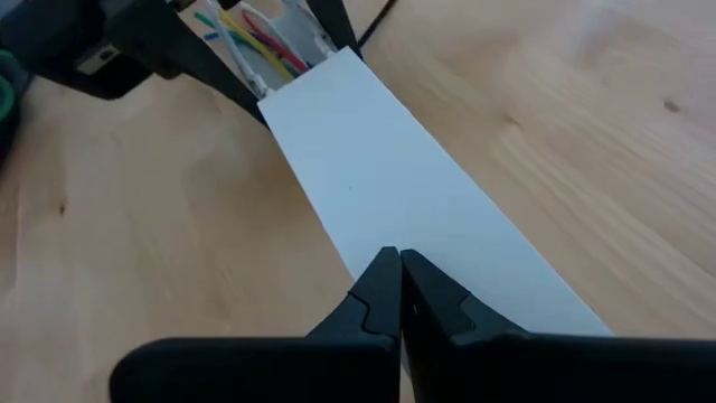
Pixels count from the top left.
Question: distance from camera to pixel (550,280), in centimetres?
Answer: 10.6 centimetres

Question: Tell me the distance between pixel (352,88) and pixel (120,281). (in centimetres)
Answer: 19.1 centimetres

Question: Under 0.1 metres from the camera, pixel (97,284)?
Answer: no

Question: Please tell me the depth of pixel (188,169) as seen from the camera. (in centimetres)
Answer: 25.5 centimetres

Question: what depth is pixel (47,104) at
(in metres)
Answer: 0.354 metres

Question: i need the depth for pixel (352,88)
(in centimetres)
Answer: 15.4 centimetres

